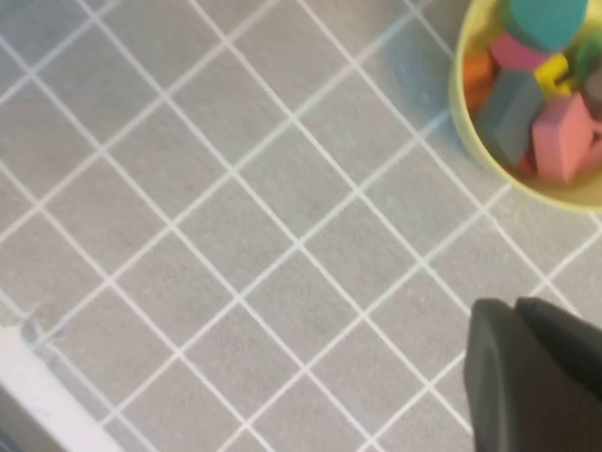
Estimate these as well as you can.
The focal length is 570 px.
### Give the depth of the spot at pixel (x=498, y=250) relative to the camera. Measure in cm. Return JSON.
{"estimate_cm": 28.8}

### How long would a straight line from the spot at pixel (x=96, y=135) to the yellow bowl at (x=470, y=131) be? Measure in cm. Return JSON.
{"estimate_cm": 17.3}

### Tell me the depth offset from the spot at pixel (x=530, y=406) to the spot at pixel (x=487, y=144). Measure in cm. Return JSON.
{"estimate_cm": 18.0}

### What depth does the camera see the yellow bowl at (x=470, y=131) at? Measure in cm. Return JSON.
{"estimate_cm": 23.9}

